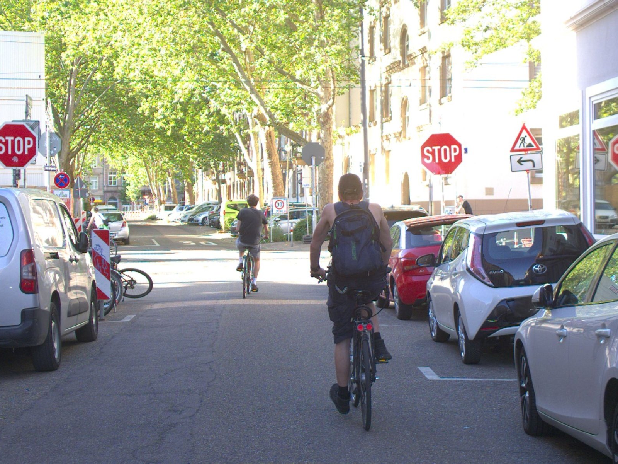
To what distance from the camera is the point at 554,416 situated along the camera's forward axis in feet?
28.2

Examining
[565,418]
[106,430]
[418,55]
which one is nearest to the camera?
[565,418]

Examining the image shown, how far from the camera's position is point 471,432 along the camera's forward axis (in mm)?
9300

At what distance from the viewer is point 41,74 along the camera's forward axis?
54.7 m

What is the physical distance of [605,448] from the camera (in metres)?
7.27

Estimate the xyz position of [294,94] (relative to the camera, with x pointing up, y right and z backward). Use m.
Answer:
(6.47, -0.70, -62.54)

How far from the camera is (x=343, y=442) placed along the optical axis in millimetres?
8827

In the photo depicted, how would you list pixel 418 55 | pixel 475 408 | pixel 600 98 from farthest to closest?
pixel 418 55 → pixel 600 98 → pixel 475 408

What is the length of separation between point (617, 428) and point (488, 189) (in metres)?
42.9

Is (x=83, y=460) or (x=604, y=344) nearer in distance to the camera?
(x=604, y=344)

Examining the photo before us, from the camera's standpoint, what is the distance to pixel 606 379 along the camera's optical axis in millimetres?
6954

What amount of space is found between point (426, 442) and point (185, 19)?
4180 cm

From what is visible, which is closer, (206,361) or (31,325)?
(31,325)

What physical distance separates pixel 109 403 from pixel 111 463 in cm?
257

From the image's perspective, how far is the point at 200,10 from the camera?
48.4 m

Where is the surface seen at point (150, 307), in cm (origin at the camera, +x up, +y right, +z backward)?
(-123, -257, -2151)

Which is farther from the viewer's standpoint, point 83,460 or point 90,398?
point 90,398

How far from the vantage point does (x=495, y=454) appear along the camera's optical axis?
27.8 feet

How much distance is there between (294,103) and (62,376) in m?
50.7

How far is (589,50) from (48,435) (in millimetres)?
15895

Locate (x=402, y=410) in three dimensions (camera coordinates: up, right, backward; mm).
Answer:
(-1368, 722, -10230)

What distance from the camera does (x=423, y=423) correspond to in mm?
9610

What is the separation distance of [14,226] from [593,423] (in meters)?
6.69
